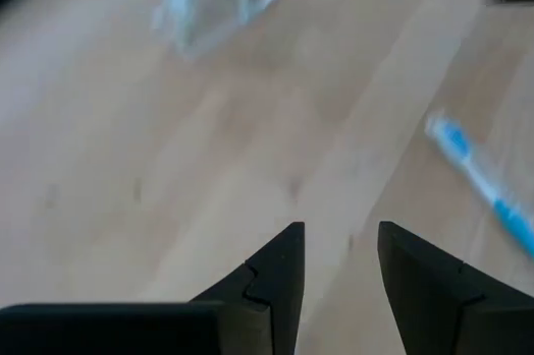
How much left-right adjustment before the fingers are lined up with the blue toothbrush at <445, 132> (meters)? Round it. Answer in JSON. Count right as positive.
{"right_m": 0.08}
